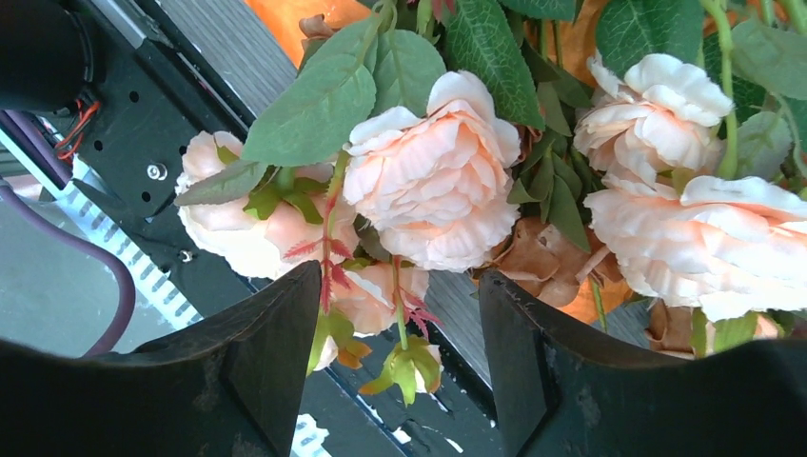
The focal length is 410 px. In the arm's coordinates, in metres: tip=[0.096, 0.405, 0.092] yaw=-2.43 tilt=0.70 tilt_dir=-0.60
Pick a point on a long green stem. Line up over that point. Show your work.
Long green stem: at (727, 168)
Going straight down, the gripper lands at: (429, 231)
Offset right in the image ≈ 0.108 m
Offset up in the image ≈ 0.040 m
Image right, in the arm's axes = (cos(yaw), sin(yaw)) = (cos(-2.43), sin(-2.43)) = (-0.757, -0.653)
Image up, in the arm's axes = (-sin(yaw), cos(yaw)) = (0.653, -0.757)
Move = offset right * image right + offset up * image up = 0.108 * (-0.757, -0.653) + 0.040 * (0.653, -0.757) = (-0.056, -0.101) m
New position = tip + move = (0.096, 0.405) + (-0.056, -0.101) = (0.040, 0.304) m
Length of the move = sqrt((-0.056)^2 + (-0.101)^2) = 0.115 m
Lined up before moving (within 0.02 m)? 0.115 >= 0.02, so no
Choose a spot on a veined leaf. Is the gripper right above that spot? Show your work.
Veined leaf: at (220, 189)
Going straight down, the gripper lands at: (429, 231)
Offset right in the image ≈ -0.065 m
Offset up in the image ≈ 0.031 m
Image right, in the arm's axes = (cos(yaw), sin(yaw)) = (cos(-2.43), sin(-2.43)) = (-0.757, -0.653)
Image up, in the arm's axes = (-sin(yaw), cos(yaw)) = (0.653, -0.757)
Move = offset right * image right + offset up * image up = -0.065 * (-0.757, -0.653) + 0.031 * (0.653, -0.757) = (0.069, 0.019) m
New position = tip + move = (0.096, 0.405) + (0.069, 0.019) = (0.165, 0.424) m
Length of the move = sqrt(0.069^2 + 0.019^2) = 0.072 m
Lined up (within 0.02 m)? 0.072 >= 0.02, so no
